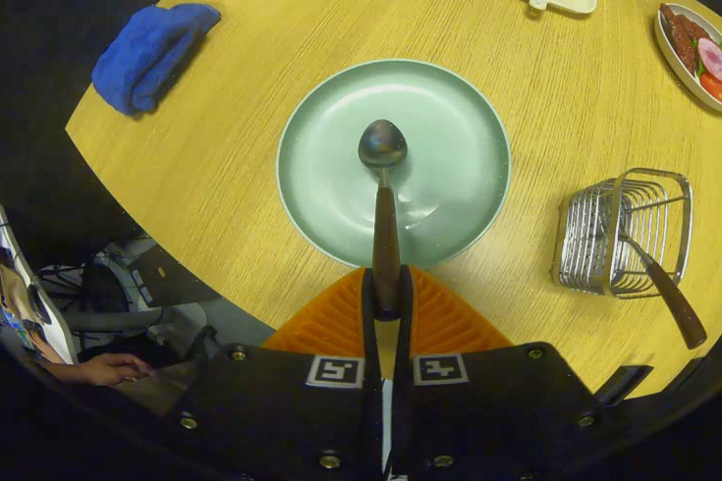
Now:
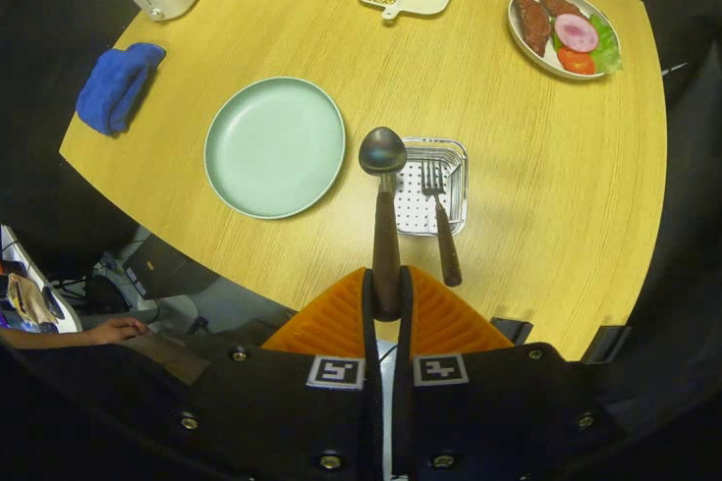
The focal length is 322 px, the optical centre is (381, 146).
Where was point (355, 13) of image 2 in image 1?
out of view
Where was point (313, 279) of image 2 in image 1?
hidden
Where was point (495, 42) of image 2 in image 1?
[646, 57]
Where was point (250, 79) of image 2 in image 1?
[349, 59]
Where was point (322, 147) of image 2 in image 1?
[464, 167]
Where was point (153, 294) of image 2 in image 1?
[160, 302]
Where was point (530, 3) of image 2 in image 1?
[676, 20]
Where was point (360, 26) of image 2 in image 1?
[497, 13]
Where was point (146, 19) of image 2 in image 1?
out of view
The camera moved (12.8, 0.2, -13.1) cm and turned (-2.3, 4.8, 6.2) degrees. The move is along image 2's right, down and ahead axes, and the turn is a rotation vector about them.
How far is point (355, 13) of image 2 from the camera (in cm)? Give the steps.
Match in image 1: out of view, so can't triangulate
Depth ≈ 49.6 cm
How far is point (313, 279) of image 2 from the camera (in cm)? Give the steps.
Match in image 1: hidden, so can't triangulate
Depth ≈ 36.5 cm
